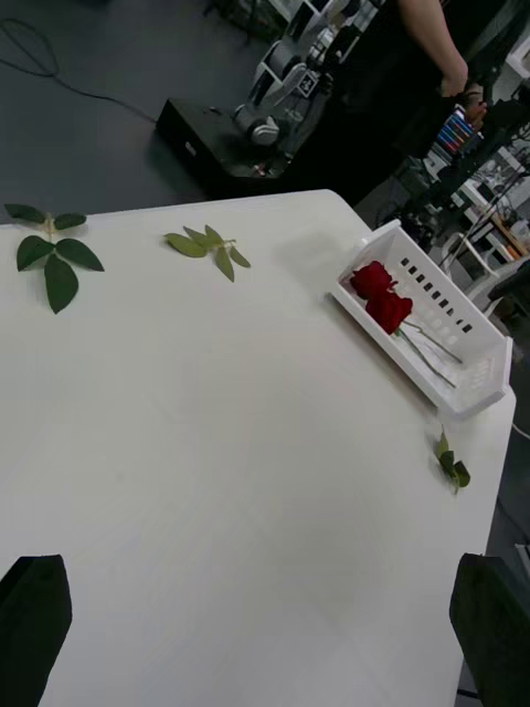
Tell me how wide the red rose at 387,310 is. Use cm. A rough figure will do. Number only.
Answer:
6
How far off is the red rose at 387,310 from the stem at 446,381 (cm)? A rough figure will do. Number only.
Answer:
22
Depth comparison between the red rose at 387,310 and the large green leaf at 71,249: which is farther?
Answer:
red rose
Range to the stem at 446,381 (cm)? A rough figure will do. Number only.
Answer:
87
